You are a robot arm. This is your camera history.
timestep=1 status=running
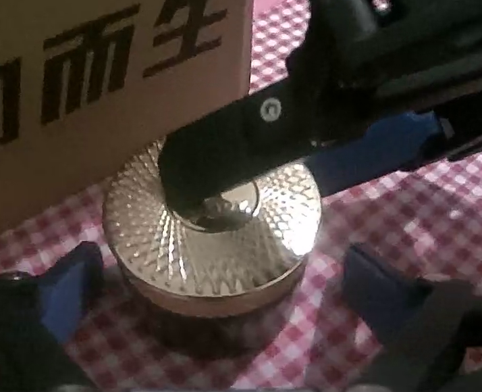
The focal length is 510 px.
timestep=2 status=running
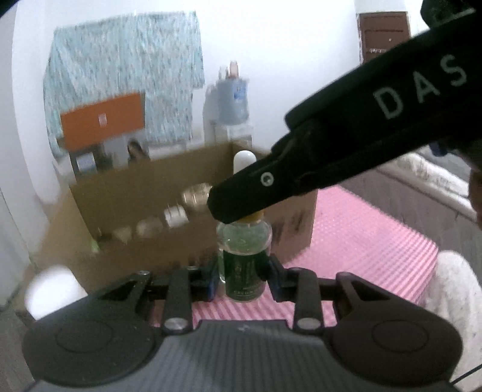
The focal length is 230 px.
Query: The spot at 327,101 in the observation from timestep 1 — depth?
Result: Roughly 0.083 meters.
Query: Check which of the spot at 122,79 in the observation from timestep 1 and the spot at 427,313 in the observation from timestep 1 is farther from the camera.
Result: The spot at 122,79 in the observation from timestep 1.
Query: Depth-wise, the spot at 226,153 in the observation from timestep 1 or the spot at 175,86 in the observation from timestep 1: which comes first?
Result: The spot at 226,153 in the observation from timestep 1.
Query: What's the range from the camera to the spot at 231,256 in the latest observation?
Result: Roughly 0.116 meters.
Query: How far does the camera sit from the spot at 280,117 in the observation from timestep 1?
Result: Roughly 0.098 meters.
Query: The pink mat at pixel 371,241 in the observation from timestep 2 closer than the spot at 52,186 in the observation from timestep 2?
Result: Yep.
